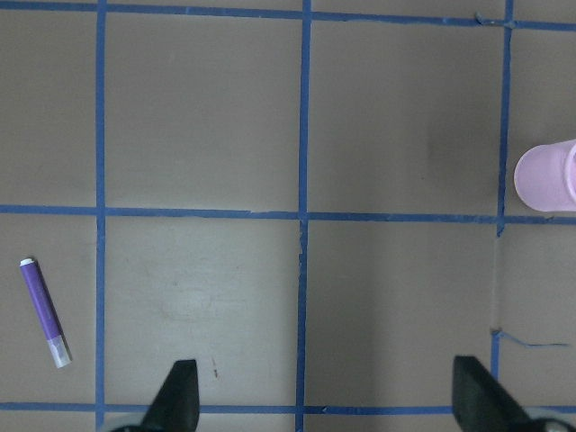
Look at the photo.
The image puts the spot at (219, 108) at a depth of 50 cm.
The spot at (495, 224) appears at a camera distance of 51 cm.
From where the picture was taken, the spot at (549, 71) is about 51 cm away.
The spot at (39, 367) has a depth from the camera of 50 cm.
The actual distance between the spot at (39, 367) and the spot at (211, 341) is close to 21 cm.
